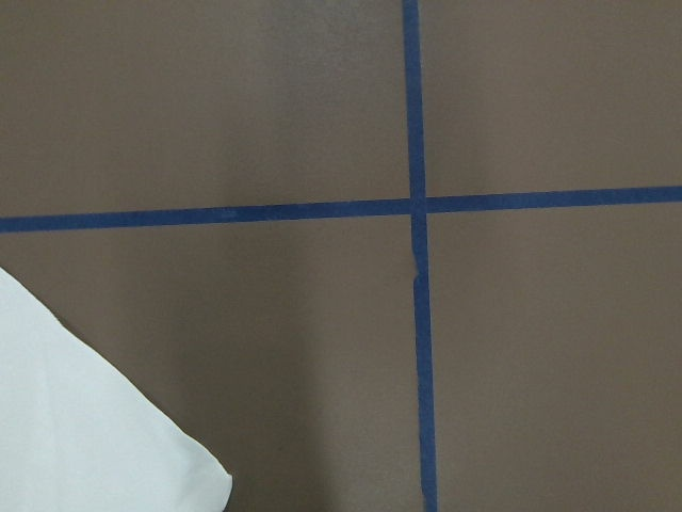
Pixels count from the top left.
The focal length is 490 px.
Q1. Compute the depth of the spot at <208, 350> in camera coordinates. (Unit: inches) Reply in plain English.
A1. The distance from the camera to the spot at <208, 350> is 12.2 inches.

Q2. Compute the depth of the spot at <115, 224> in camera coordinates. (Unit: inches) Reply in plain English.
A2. The distance from the camera to the spot at <115, 224> is 12.3 inches.

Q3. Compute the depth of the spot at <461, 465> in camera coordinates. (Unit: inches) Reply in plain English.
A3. The distance from the camera to the spot at <461, 465> is 12.2 inches.

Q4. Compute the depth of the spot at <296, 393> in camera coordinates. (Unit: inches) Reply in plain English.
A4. The distance from the camera to the spot at <296, 393> is 12.2 inches.

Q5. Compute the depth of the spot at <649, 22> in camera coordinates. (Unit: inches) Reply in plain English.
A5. The distance from the camera to the spot at <649, 22> is 12.1 inches.

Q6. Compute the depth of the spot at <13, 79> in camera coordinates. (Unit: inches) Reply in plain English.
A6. The distance from the camera to the spot at <13, 79> is 12.2 inches.

